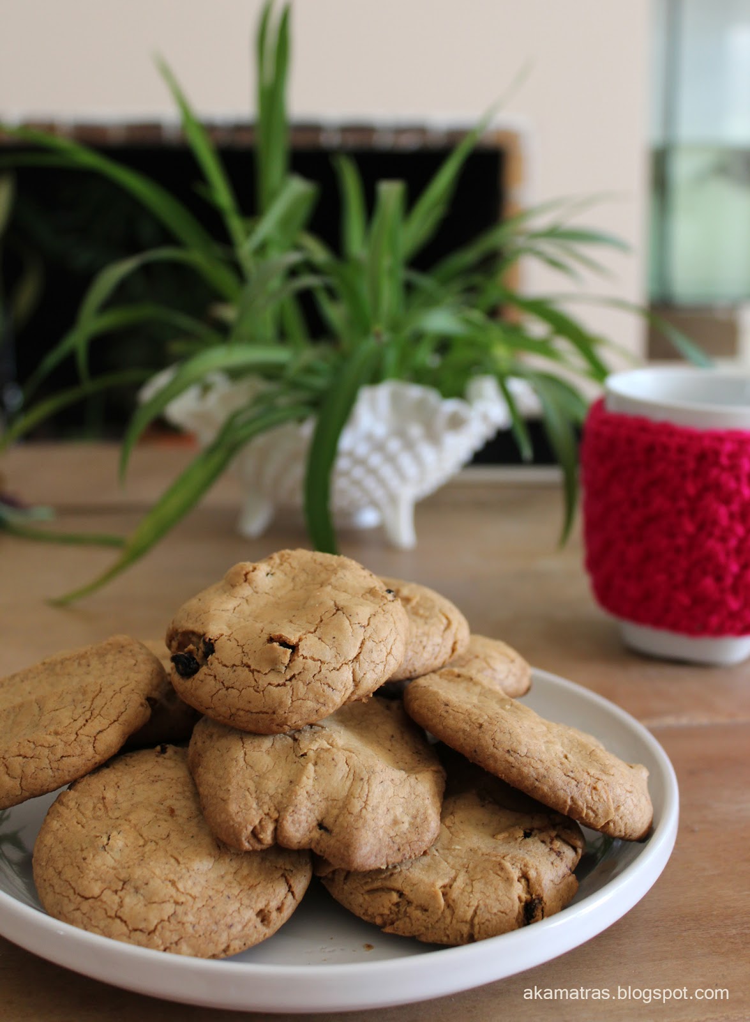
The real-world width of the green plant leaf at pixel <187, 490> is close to 1.3 cm.
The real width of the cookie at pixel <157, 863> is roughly 7.6 cm.
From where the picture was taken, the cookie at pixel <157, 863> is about 43.6 cm away.
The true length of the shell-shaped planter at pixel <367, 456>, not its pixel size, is 18.6 cm.
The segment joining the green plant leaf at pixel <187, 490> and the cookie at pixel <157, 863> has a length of 25.5 cm.
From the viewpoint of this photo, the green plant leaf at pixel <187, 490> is 66.5 cm away.
